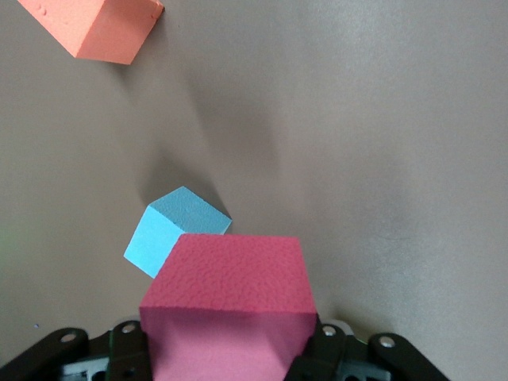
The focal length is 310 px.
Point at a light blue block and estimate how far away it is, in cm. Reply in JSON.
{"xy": [180, 212], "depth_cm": 26.1}
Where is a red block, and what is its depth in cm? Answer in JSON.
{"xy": [228, 307], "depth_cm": 10.4}
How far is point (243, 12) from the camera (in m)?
0.234
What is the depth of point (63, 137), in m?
0.317
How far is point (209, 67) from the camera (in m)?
0.255
